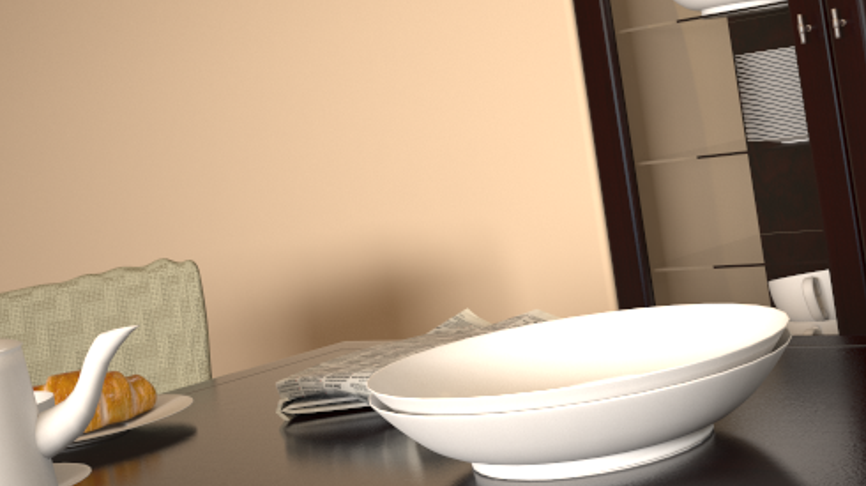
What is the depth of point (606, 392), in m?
1.008
